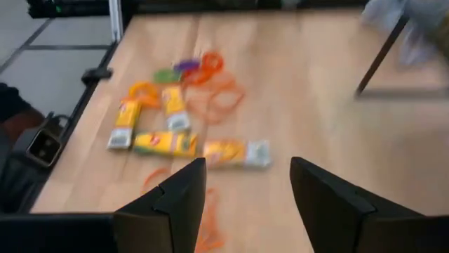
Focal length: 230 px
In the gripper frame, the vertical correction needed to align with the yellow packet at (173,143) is 8.6cm down.
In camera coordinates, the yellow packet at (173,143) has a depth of 33.9cm.
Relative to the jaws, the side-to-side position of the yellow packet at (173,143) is 8.8cm left.
